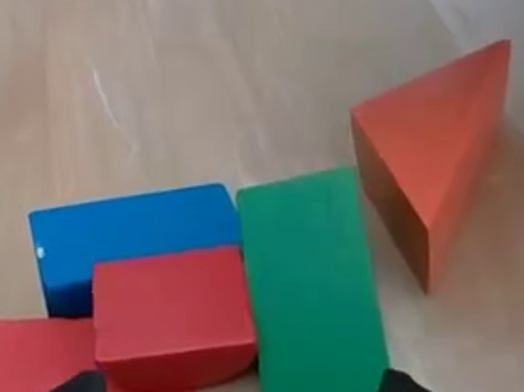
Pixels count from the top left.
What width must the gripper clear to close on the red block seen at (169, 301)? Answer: Best guess: 0.037 meters.
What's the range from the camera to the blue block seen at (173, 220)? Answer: 0.177 meters from the camera.
